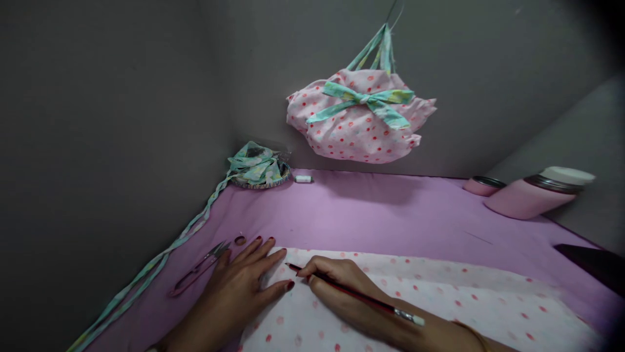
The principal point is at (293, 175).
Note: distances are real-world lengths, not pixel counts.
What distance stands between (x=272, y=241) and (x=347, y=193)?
25.5 centimetres

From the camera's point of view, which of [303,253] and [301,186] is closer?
[303,253]

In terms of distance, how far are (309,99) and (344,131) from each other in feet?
0.351

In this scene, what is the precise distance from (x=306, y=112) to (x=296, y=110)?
23 mm

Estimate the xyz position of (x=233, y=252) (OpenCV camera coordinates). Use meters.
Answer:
(-0.103, 0.175, 0.262)

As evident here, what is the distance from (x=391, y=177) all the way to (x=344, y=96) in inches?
15.50

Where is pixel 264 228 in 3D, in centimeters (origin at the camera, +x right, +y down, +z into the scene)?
(-5.9, 14.0, 30.8)

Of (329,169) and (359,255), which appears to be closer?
(359,255)

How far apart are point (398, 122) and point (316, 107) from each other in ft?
0.482

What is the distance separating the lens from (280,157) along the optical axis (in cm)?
47.3

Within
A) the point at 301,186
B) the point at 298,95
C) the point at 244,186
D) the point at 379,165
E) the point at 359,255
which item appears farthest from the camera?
the point at 379,165

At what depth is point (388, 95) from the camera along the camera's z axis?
0.228 metres

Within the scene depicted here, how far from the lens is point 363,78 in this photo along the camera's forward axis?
0.239 metres

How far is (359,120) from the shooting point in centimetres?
26.4

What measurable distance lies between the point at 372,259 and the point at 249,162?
38.3 cm

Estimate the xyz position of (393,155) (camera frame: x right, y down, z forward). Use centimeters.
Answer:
(19.3, -5.4, 29.6)

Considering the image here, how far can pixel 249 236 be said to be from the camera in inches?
11.42

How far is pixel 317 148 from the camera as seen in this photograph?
33.0 cm

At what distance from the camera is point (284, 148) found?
46.9 centimetres

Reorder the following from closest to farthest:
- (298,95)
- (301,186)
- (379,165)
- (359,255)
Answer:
(359,255) < (298,95) < (301,186) < (379,165)

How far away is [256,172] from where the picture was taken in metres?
0.398

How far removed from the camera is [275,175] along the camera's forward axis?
17.17 inches

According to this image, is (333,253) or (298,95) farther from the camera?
(298,95)
